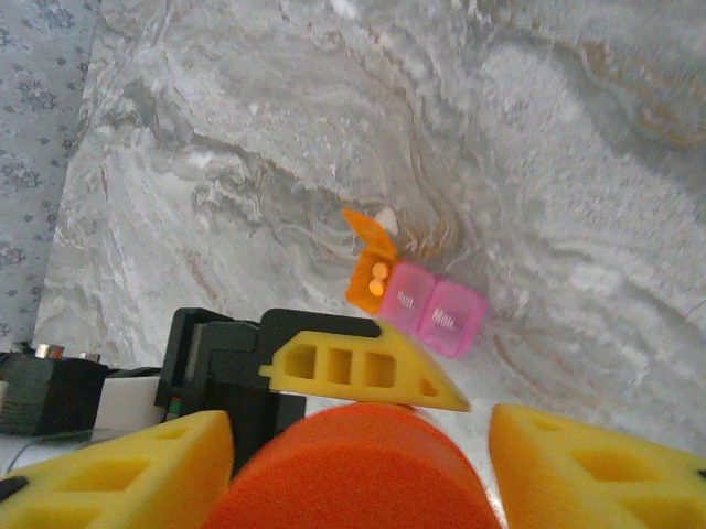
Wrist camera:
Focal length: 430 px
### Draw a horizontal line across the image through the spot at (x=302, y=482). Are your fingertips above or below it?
Above.

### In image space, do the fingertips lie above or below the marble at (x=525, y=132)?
Below.

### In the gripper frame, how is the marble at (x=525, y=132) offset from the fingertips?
Right: 10.0 cm, then up: 3.5 cm, then forward: 19.0 cm.

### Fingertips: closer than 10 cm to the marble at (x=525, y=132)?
No.

